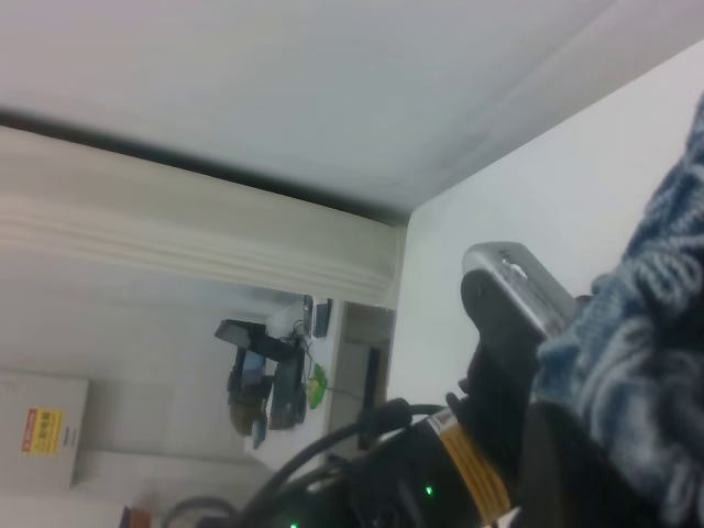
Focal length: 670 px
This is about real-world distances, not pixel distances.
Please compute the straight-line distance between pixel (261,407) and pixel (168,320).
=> Looks like 0.78 metres.
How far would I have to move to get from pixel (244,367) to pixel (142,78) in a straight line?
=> I get 2.06 metres.
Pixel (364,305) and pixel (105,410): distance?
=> Looks like 2.22 metres.
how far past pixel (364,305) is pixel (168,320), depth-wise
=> by 1.93 metres
